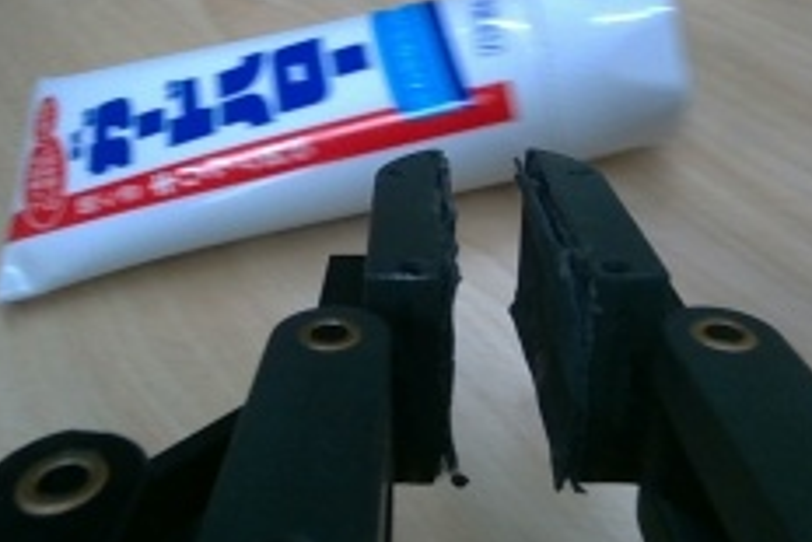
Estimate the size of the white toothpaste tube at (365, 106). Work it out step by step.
Actual span ≈ 14.1 cm
Edges: (18, 192), (678, 30)
Span in the image = √((678 − 18)² + (192 − 30)²) = 680 px
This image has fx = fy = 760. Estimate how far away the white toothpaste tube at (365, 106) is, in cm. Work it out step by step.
Distance = focal length × actual span / span in the image = 760 × 14.1 / 680 = 15.8 cm
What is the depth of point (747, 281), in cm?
15.0
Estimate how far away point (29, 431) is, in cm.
15.6
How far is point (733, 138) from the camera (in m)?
0.168
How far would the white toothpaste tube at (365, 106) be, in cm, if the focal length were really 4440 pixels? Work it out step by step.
Distance = focal length × actual span / span in the image = 4440 × 14.1 / 680 = 92.1 cm
